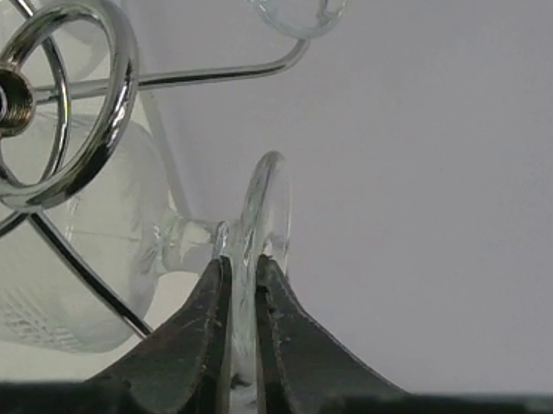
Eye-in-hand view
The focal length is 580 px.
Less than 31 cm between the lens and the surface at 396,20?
No.
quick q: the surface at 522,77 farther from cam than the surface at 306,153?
No.
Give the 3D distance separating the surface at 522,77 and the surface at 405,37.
About 9.6 cm.
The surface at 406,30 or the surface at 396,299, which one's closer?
The surface at 406,30.
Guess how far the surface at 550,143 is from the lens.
About 46.2 cm.
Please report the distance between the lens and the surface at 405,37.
About 47.1 cm.
